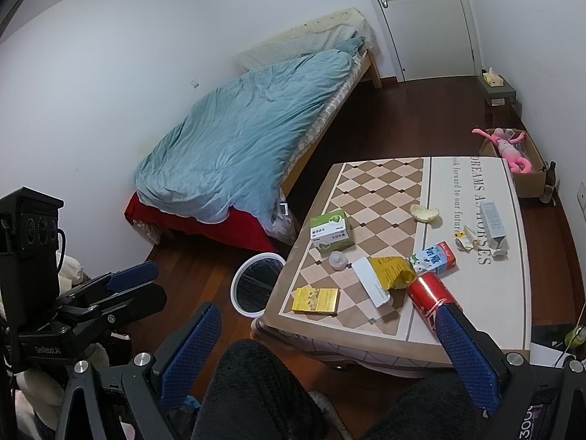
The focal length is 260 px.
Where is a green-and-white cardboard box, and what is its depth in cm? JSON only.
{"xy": [329, 230], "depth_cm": 59.1}
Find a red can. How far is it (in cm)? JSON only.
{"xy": [428, 292], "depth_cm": 40.5}
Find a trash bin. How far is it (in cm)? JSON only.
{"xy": [255, 279], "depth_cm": 98.9}
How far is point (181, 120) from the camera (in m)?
1.995
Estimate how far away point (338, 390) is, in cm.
77.7
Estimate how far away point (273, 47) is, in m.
2.224
